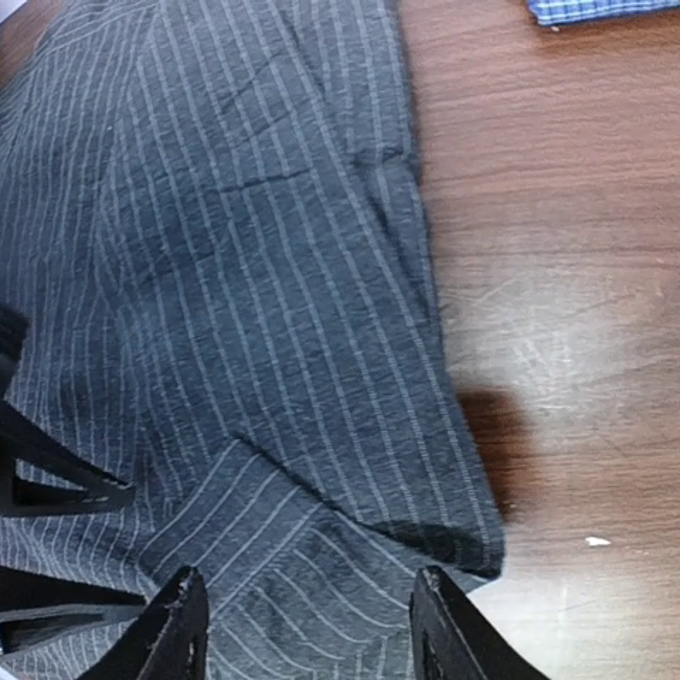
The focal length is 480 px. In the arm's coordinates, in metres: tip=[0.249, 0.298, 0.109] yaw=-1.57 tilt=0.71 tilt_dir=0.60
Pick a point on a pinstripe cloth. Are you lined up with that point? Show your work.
Pinstripe cloth: at (201, 225)
Spot straight below the gripper: (410, 514)
Error right in the image: about -0.091 m
Error up in the image: about 0.126 m
Image right, in the arm's axes = (cos(yaw), sin(yaw)) = (cos(-1.57), sin(-1.57)) = (0.001, -1.000)
Image up, in the arm's axes = (-sin(yaw), cos(yaw)) = (1.000, 0.001)
Move = error right * image right + error up * image up = -0.091 * (0.001, -1.000) + 0.126 * (1.000, 0.001) = (0.126, 0.091) m
Target = tip + move = (0.249, 0.298) + (0.126, 0.091) = (0.375, 0.389) m
Distance to move = sqrt(0.126^2 + 0.091^2) = 0.155 m
Lined up (within 0.02 m)? 0.155 >= 0.02, so no
